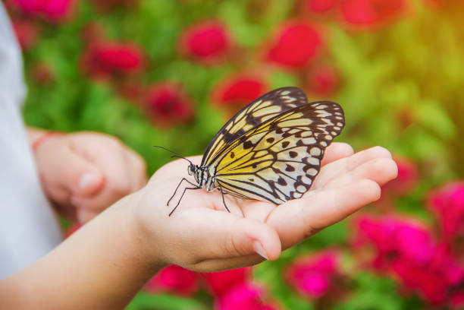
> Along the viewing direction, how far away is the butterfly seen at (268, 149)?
About 32.3 cm.
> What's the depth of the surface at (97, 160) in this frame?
36.6 cm, roughly.
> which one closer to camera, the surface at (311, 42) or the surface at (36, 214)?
It looks like the surface at (36, 214) is nearer.
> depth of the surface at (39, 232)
Roughly 36.7 cm.
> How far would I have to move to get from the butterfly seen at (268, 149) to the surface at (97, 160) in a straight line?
It's about 9.7 cm.
